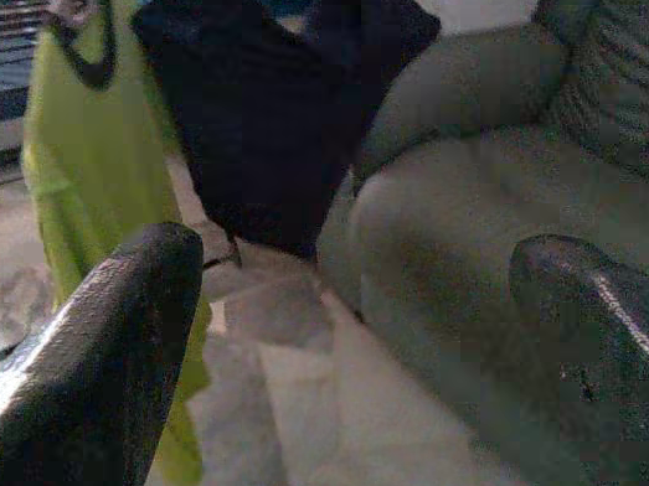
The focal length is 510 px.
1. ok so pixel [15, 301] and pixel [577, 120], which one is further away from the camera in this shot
Pixel [15, 301]
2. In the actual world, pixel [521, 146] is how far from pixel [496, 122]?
Approximately 7.0 cm
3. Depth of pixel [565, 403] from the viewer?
Approximately 8.2 cm
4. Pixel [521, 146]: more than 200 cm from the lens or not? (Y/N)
N
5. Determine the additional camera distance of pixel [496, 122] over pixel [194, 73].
Approximately 37.9 cm
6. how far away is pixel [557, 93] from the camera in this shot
Approximately 102.0 cm
